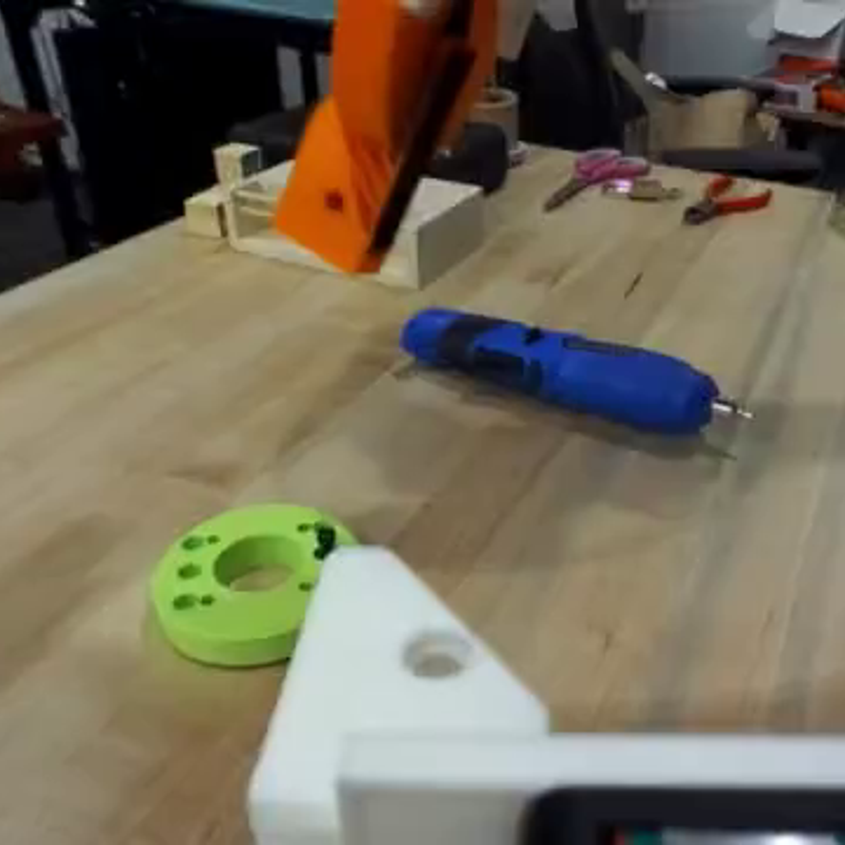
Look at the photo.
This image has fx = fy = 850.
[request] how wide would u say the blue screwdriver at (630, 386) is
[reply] about 4.2 centimeters
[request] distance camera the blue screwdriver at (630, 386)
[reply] about 49.4 centimeters
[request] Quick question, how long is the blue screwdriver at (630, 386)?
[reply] about 22.4 centimeters
